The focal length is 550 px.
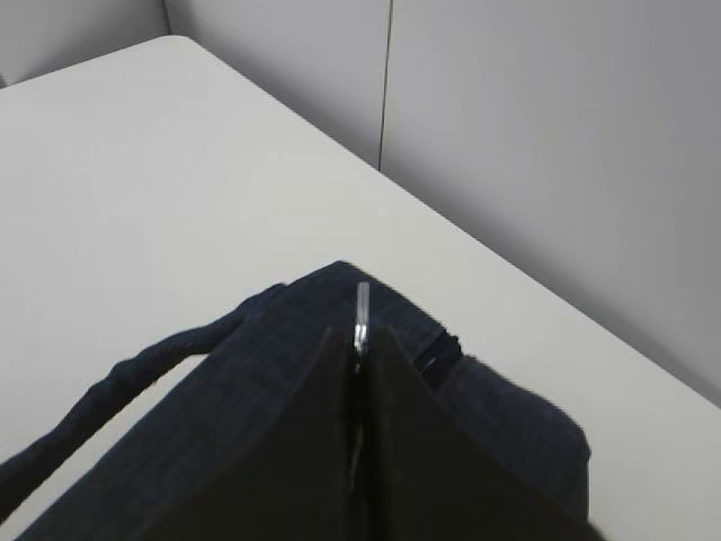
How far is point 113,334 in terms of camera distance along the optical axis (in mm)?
400

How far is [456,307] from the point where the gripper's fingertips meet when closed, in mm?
307

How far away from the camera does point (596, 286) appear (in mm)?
435

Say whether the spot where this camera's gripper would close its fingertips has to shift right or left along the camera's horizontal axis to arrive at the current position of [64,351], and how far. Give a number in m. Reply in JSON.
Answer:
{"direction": "left", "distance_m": 0.208}

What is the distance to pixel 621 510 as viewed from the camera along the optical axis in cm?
31.9

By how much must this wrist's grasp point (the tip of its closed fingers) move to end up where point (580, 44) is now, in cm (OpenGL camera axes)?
(13.3, 15.0, -21.7)

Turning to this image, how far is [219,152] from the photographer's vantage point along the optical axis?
21.62 inches

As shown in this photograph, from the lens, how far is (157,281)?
1.427 ft

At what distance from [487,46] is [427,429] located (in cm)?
36.2

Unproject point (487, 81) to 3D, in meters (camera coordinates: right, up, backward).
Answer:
(0.091, 0.124, -0.407)

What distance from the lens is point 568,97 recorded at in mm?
365

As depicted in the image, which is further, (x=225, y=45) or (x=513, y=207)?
(x=225, y=45)

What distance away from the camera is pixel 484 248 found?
46.2 centimetres

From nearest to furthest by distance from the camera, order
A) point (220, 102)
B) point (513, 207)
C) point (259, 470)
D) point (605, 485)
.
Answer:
point (259, 470)
point (605, 485)
point (513, 207)
point (220, 102)

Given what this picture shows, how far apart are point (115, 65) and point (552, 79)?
52.7cm

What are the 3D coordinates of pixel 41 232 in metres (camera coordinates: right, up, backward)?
(-0.272, 0.015, -0.471)

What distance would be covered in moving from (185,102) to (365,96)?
0.733ft

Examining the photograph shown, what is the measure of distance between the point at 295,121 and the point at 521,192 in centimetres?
26.3

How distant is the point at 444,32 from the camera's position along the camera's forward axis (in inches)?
16.12

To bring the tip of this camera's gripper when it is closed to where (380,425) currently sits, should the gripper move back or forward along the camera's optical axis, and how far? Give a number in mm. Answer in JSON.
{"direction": "back", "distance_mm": 40}

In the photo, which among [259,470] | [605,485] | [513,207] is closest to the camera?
[259,470]

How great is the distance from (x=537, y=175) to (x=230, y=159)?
11.46 inches

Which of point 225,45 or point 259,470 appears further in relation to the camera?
point 225,45

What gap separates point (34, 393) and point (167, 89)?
38.1 centimetres

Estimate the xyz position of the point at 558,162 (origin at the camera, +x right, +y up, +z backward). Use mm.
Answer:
(141, 63, -400)

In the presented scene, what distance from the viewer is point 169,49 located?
69.5 cm
